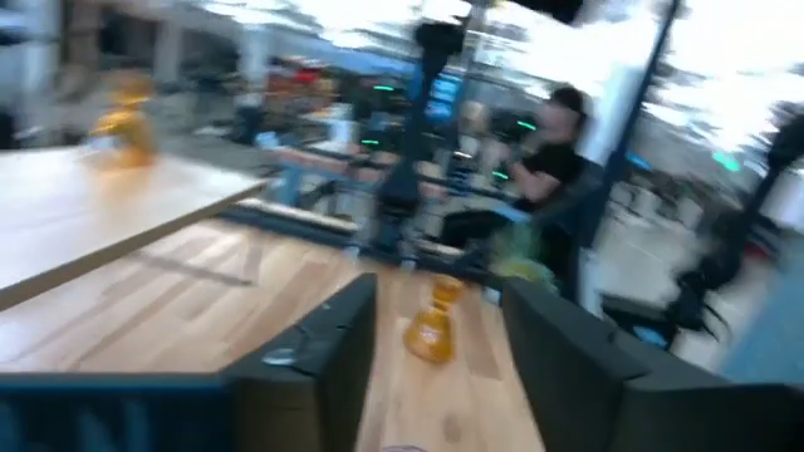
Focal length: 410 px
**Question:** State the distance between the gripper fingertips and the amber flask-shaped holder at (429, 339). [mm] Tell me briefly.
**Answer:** Looks like 397 mm.

